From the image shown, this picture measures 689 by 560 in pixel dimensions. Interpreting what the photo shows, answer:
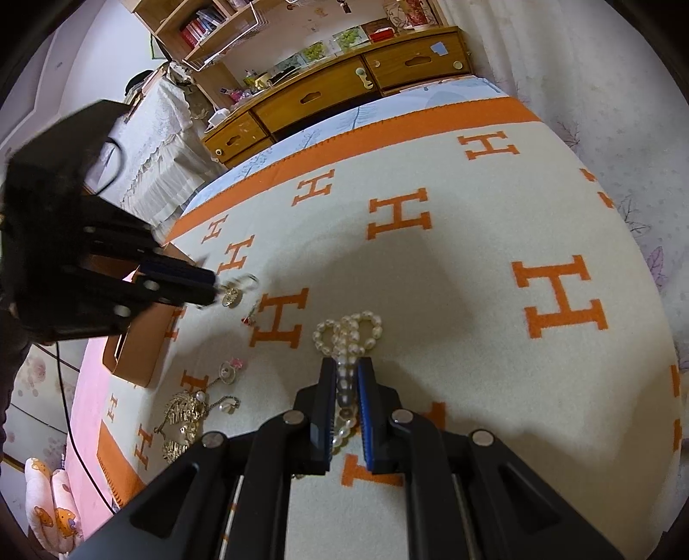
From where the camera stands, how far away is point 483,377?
10.2 cm

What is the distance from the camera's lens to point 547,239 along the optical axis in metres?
0.12

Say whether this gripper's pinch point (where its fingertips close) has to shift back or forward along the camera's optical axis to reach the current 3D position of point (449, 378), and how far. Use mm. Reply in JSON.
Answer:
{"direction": "back", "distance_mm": 20}

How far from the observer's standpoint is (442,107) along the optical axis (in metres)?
0.24

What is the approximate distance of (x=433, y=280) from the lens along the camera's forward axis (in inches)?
5.48

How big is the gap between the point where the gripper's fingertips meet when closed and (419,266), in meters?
0.07

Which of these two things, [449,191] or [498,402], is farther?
[449,191]

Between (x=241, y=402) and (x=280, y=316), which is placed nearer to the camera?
(x=241, y=402)

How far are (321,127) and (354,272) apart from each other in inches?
13.26

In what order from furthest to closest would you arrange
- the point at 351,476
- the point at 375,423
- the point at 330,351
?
the point at 330,351, the point at 351,476, the point at 375,423

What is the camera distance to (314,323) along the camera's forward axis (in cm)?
16.2

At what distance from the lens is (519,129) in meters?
0.17

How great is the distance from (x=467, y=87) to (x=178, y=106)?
1370mm

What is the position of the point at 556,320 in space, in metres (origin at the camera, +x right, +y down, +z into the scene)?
(0.100, 0.011, 0.095)

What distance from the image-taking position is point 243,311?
202mm

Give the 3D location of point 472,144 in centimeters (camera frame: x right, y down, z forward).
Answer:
(11.0, -13.2, 18.2)

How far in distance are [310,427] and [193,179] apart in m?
1.41

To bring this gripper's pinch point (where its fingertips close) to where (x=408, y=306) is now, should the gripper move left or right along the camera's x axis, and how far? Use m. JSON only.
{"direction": "right", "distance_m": 0.033}

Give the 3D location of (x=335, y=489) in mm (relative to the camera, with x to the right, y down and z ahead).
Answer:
(-5, 94, 103)

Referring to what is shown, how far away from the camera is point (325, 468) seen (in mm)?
68

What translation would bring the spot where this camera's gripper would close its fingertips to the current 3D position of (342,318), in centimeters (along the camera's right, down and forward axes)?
(-0.3, -2.4, 2.1)

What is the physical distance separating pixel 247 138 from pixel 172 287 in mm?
1103

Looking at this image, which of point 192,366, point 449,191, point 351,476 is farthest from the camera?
point 192,366

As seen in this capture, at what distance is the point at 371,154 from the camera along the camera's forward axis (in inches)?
9.45

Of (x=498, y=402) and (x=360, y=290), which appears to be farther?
(x=360, y=290)

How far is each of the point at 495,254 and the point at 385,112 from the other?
28.7cm

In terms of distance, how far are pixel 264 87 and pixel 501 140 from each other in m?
1.38
